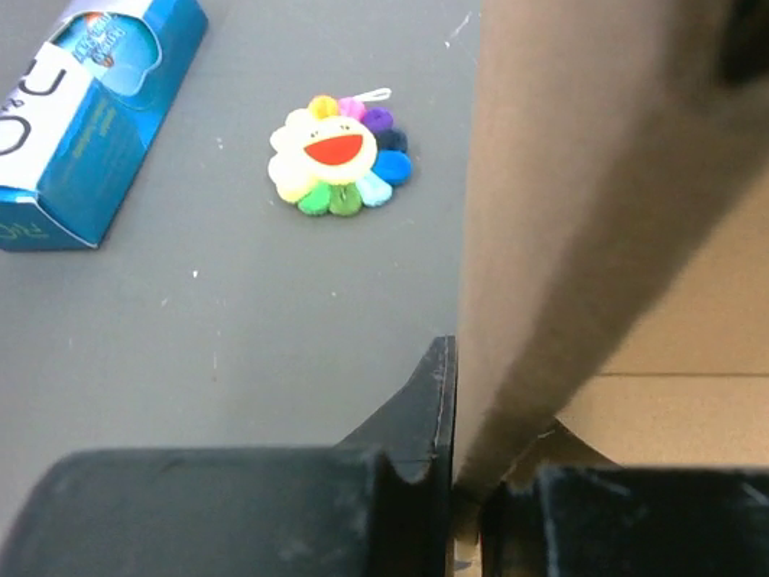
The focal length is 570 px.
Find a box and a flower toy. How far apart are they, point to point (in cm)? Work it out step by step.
Box: at (78, 122), depth ≈ 26.5 cm
Flower toy: at (338, 162), depth ≈ 28.2 cm
Offset across the image ≈ 12.1 cm
Depth offset = 28.2 − 26.5 = 1.7 cm
Total distance = √(offset across the image² + depth offset²) = √(12.1² + 1.7²) = 12.2 cm
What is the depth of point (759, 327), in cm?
17.1
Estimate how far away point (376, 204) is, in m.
0.285
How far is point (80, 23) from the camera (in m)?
0.292
